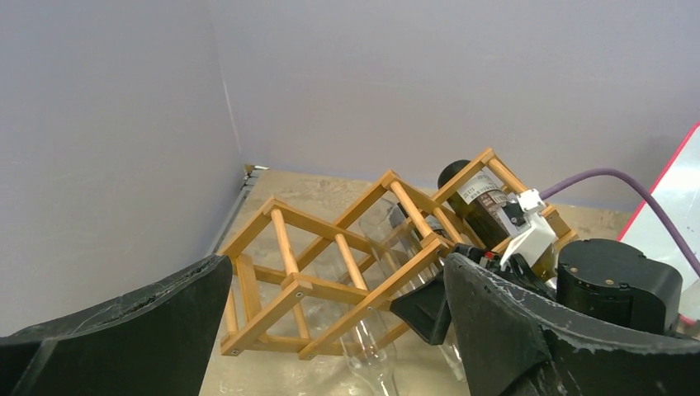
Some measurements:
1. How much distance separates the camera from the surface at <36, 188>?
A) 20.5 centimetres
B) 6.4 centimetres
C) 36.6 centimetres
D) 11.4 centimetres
C
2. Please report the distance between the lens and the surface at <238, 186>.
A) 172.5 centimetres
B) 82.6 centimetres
B
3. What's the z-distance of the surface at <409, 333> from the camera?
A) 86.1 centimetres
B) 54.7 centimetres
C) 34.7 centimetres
B
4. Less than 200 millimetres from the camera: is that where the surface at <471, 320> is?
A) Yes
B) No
A
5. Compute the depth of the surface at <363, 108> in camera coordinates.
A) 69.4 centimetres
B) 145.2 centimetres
A
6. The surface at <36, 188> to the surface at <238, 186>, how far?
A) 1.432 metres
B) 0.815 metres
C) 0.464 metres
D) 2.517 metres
C
